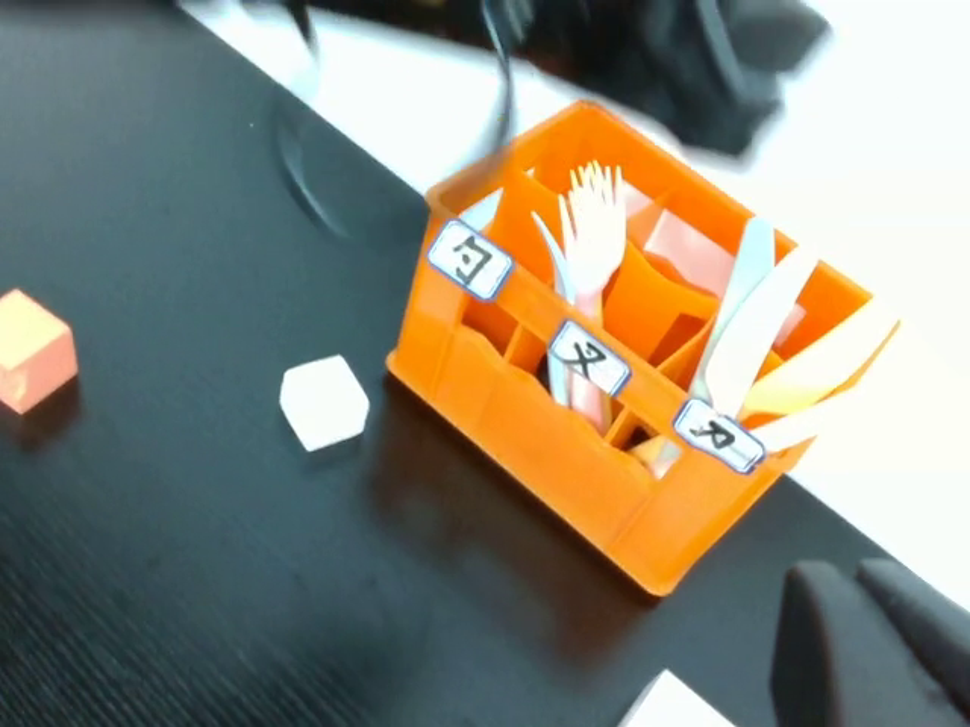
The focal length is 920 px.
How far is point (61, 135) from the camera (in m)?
0.552
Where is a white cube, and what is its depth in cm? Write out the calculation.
Pixel: (325, 402)
Opposite edges: (305, 363), (343, 439)
Apparent span = √((343 - 305)² + (439 - 363)²) = 85 px
True span ≈ 4.5 cm
Distance = focal length × true span / apparent span = 920 × 4.5 / 85 = 48.7 cm
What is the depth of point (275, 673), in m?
0.406
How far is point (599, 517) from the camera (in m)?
0.467
